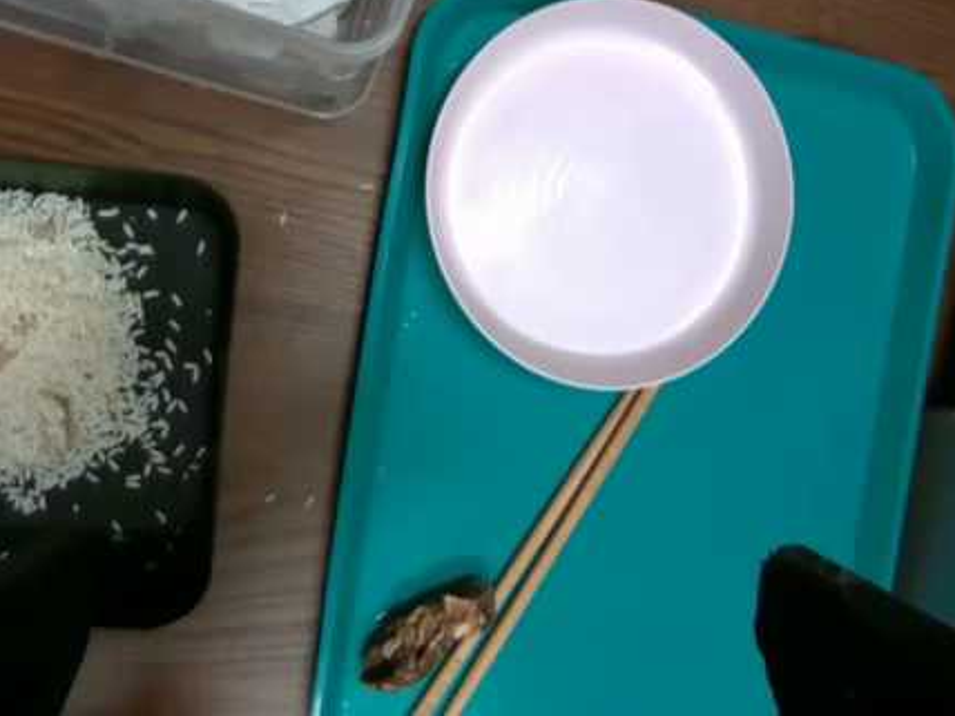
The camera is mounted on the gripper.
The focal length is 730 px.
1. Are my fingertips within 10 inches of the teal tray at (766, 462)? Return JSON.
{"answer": false}
